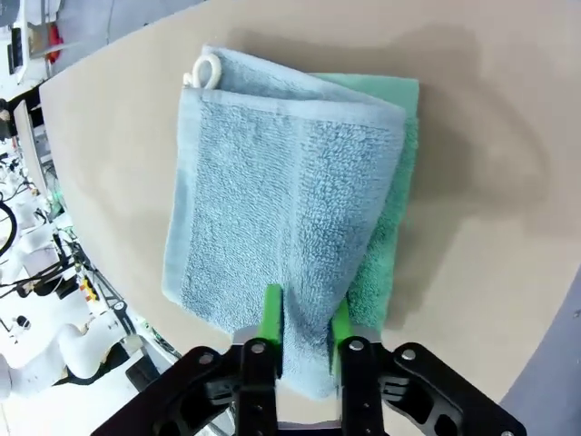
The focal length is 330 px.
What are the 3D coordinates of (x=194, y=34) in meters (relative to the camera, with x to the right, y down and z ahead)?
(-0.083, -0.163, 0.238)

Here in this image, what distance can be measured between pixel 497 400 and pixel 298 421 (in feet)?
0.97

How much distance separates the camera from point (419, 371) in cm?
8.9

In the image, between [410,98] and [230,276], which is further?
[230,276]

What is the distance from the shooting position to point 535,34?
100 millimetres

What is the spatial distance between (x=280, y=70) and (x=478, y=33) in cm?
10.6

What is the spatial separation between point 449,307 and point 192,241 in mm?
176

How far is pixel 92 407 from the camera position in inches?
117.39

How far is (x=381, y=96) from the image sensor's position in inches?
5.87

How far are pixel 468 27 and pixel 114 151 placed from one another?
1.563 feet

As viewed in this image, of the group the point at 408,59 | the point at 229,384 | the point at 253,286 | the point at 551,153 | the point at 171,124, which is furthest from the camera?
the point at 171,124

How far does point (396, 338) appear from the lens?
0.752 feet

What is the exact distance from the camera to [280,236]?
0.17m

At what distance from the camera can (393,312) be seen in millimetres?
221

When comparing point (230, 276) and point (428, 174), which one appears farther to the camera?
point (230, 276)

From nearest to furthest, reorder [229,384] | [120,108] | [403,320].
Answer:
[229,384]
[403,320]
[120,108]

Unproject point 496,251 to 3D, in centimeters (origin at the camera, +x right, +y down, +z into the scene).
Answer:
(11.2, 1.4, 15.6)

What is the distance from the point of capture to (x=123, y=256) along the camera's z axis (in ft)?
2.02

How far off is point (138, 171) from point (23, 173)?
3.04 meters

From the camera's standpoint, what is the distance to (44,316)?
11.004 feet

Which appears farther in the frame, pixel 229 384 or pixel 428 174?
pixel 428 174

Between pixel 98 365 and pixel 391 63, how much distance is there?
3.679 feet

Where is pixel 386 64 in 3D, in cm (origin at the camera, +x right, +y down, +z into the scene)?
(5.0, -8.7, 15.6)
